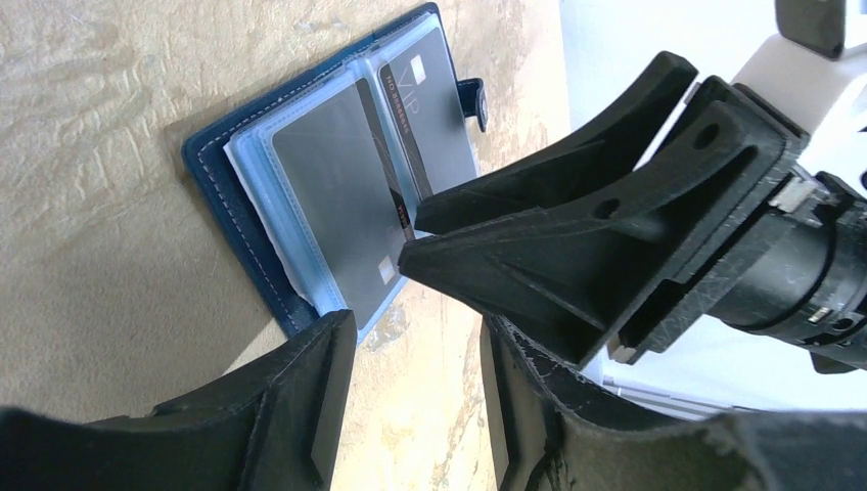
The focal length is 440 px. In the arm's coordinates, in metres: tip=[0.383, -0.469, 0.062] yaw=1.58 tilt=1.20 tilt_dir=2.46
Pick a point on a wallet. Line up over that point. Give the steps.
Wallet: pixel (317, 166)
Spot straight below the gripper: (318, 308)
Error right in the picture ≈ -0.015 m
Error up in the picture ≈ 0.052 m
Picture right, in the arm's axes = (cos(yaw), sin(yaw)) = (cos(1.58), sin(1.58)) = (-0.009, 1.000)
Picture up, in the arm's axes = (-sin(yaw), cos(yaw)) = (-1.000, -0.009)
Move = error right × picture right + error up × picture up = -0.015 × (-0.009, 1.000) + 0.052 × (-1.000, -0.009) = (-0.052, -0.015) m
Goal = tip + move = (0.383, -0.469) + (-0.052, -0.015) = (0.331, -0.484) m
Distance to move = √((-0.052)² + (-0.015)²) = 0.054 m
Lined up to begin with (within 0.02 m)? 0.054 ≥ 0.02, so no
